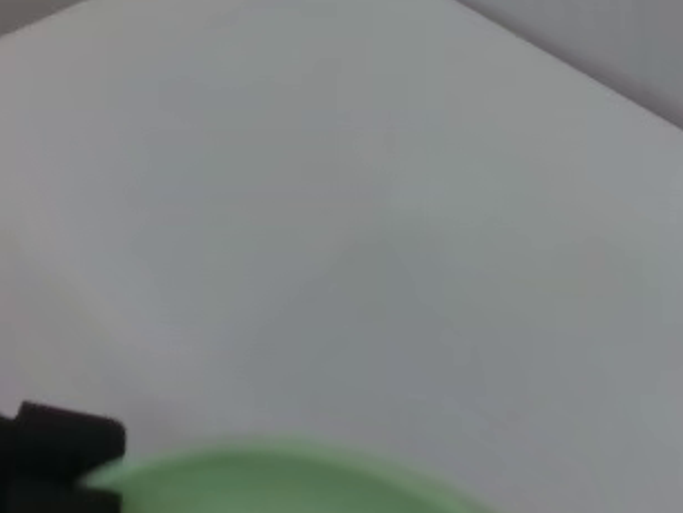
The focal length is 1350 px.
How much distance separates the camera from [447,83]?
1.992 ft

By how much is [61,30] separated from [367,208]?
8.99 inches

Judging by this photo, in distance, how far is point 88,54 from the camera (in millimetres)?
671

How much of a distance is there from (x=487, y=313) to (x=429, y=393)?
43mm

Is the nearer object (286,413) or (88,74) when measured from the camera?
(286,413)

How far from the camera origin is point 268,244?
54.4cm

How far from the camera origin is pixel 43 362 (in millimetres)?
513

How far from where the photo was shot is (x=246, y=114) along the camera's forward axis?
61.2cm

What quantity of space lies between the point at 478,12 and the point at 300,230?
0.165 m

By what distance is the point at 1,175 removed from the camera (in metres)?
0.606

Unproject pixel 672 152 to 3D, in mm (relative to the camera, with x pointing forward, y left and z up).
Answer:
(545, -136, 43)

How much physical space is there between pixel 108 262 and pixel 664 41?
0.240 m

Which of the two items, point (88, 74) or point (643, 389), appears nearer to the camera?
point (643, 389)

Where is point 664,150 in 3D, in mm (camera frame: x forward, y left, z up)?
(546, -132, 44)

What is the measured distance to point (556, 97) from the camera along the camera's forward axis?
58.4cm

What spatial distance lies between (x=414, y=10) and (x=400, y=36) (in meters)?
0.022

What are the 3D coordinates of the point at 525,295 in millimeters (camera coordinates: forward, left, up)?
(500, -69, -15)

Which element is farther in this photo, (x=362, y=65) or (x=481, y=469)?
(x=362, y=65)

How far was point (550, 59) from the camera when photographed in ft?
1.980

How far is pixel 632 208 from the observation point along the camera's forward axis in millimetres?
525

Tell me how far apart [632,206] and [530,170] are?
0.048 m
